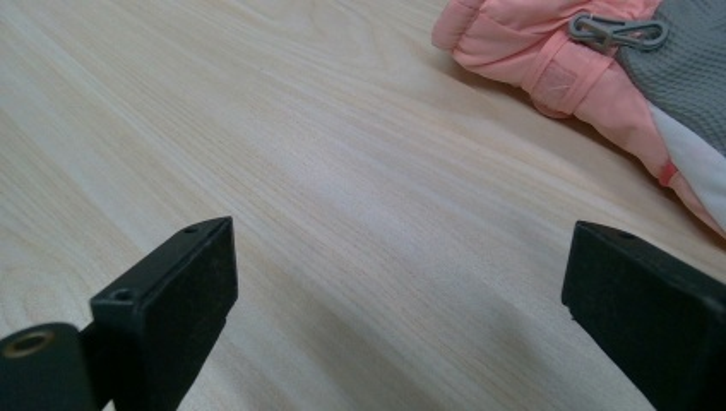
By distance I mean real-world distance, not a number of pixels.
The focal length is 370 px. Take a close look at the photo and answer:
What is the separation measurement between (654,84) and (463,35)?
0.211 feet

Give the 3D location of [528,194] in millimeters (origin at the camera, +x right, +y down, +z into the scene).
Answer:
(61, -4, 137)

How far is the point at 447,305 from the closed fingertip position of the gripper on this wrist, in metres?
0.033

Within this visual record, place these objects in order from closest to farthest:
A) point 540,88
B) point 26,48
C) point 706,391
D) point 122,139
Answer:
point 706,391 → point 540,88 → point 122,139 → point 26,48

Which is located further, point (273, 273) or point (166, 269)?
point (273, 273)

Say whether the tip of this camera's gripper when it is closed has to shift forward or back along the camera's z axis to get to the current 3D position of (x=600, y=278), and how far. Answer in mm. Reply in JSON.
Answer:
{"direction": "back", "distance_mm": 34}

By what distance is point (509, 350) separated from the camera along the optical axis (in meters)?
0.113

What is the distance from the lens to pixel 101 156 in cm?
16.1

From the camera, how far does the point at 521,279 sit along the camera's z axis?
0.402 ft

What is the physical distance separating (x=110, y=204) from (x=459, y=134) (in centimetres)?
14.4

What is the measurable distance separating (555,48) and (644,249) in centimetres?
8.5

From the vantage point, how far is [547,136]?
0.149m

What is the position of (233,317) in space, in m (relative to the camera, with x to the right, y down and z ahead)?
(-0.043, 0.037, 0.124)

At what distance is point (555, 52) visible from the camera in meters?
0.129

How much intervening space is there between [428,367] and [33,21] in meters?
0.278

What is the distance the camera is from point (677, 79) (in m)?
0.113

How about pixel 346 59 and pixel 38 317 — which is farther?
pixel 346 59

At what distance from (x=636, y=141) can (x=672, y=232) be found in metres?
0.034

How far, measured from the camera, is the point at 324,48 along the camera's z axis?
182mm

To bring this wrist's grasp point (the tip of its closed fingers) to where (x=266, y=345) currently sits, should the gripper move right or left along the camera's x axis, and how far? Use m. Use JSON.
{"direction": "left", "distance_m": 0.040}

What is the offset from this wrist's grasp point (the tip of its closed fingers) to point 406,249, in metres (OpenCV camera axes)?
(0.007, 0.009, 0.018)

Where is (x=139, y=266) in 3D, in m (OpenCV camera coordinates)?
(-0.040, 0.011, 0.067)

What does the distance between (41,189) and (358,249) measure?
13.7cm

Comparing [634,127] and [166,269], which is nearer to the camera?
[166,269]

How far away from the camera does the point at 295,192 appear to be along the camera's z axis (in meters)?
0.145

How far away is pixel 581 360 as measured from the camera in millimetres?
110

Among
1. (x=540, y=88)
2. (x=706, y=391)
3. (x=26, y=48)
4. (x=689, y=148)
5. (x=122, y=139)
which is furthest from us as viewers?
(x=26, y=48)
